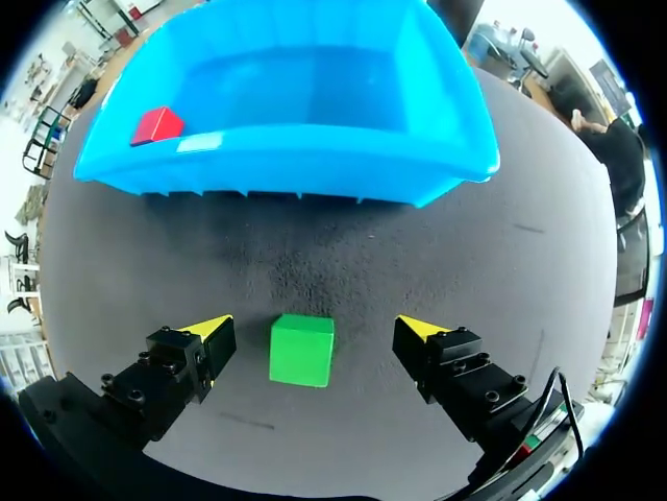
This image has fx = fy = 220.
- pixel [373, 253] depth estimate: 4.9 in
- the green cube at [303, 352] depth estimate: 3.6 in
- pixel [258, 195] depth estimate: 5.1 in
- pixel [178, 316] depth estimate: 4.9 in
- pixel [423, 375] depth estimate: 2.7 in
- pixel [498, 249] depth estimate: 4.7 in
